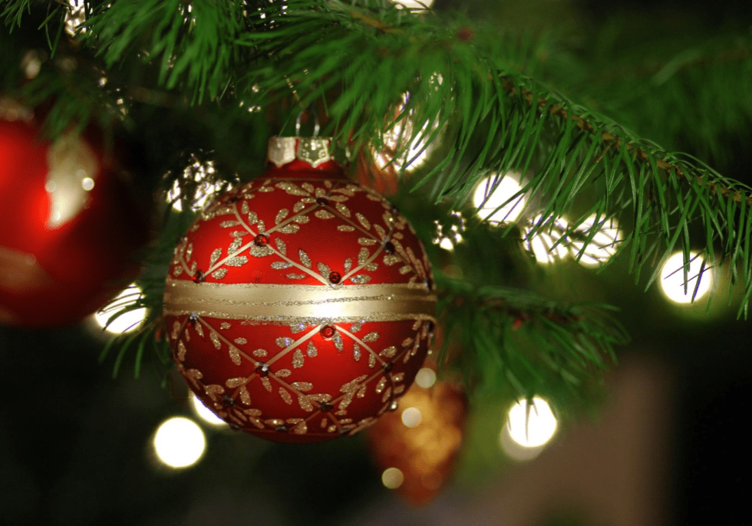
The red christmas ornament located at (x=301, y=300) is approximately 70 millimetres in width.
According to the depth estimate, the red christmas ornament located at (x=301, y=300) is 230 millimetres from the camera.
